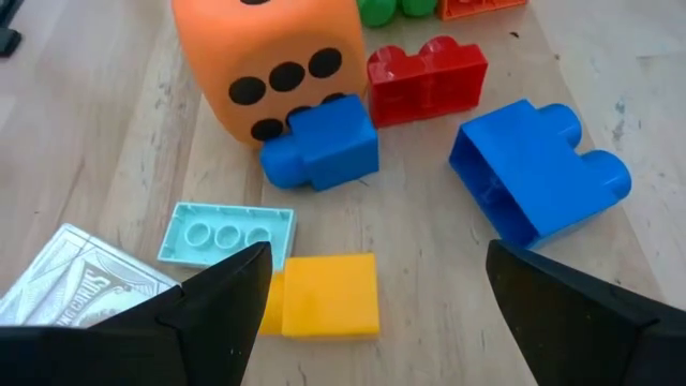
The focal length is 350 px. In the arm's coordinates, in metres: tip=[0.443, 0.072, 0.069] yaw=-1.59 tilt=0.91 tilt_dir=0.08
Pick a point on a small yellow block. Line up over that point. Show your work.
Small yellow block: pixel (326, 297)
Spot straight below the gripper: (381, 284)
Gap right in the picture ≈ -0.023 m
Gap up in the picture ≈ -0.005 m
Picture right, in the arm's axes = (cos(yaw), sin(yaw)) = (cos(-1.59), sin(-1.59)) = (-0.019, -1.000)
Picture up, in the arm's axes = (-sin(yaw), cos(yaw)) = (1.000, -0.019)
Move = gap right * picture right + gap up * picture up = -0.023 * (-0.019, -1.000) + (-0.005) * (1.000, -0.019) = (-0.005, 0.023) m
Goal = tip + move = (0.443, 0.072) + (-0.005, 0.023) = (0.438, 0.095) m
Length of the move = sqrt((-0.005)^2 + 0.023^2) = 0.024 m
Lined up to begin with (within 0.02 m)? 0.024 >= 0.02, so no
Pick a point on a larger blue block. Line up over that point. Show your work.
Larger blue block: pixel (536, 183)
Spot straight below the gripper: (381, 284)
Gap right in the picture ≈ 0.068 m
Gap up in the picture ≈ 0.040 m
Picture right, in the arm's axes = (cos(yaw), sin(yaw)) = (cos(-1.59), sin(-1.59)) = (-0.019, -1.000)
Picture up, in the arm's axes = (-sin(yaw), cos(yaw)) = (1.000, -0.019)
Move = gap right * picture right + gap up * picture up = 0.068 * (-0.019, -1.000) + 0.040 * (1.000, -0.019) = (0.039, -0.069) m
Goal = tip + move = (0.443, 0.072) + (0.039, -0.069) = (0.482, 0.003) m
Length of the move = sqrt(0.039^2 + (-0.069)^2) = 0.079 m
Lined up to begin with (within 0.02 m)? 0.079 >= 0.02, so no
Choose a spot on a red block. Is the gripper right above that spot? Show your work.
Red block: pixel (426, 74)
Spot straight below the gripper: (381, 284)
Gap right in the picture ≈ 0.029 m
Gap up in the picture ≈ 0.108 m
Picture right, in the arm's axes = (cos(yaw), sin(yaw)) = (cos(-1.59), sin(-1.59)) = (-0.019, -1.000)
Picture up, in the arm's axes = (-sin(yaw), cos(yaw)) = (1.000, -0.019)
Move = gap right * picture right + gap up * picture up = 0.029 * (-0.019, -1.000) + 0.108 * (1.000, -0.019) = (0.107, -0.031) m
Goal = tip + move = (0.443, 0.072) + (0.107, -0.031) = (0.550, 0.041) m
Length of the move = sqrt(0.107^2 + (-0.031)^2) = 0.111 m
Lined up (within 0.02 m)? 0.111 >= 0.02, so no
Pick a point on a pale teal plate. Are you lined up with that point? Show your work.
Pale teal plate: pixel (226, 235)
Spot straight below the gripper: (381, 284)
Gap right in the picture ≈ -0.077 m
Gap up in the picture ≈ 0.031 m
Picture right, in the arm's axes = (cos(yaw), sin(yaw)) = (cos(-1.59), sin(-1.59)) = (-0.019, -1.000)
Picture up, in the arm's axes = (-sin(yaw), cos(yaw)) = (1.000, -0.019)
Move = gap right * picture right + gap up * picture up = -0.077 * (-0.019, -1.000) + 0.031 * (1.000, -0.019) = (0.032, 0.076) m
Goal = tip + move = (0.443, 0.072) + (0.032, 0.076) = (0.475, 0.148) m
Length of the move = sqrt(0.032^2 + 0.076^2) = 0.082 m
Lined up (within 0.02 m)? 0.082 >= 0.02, so no
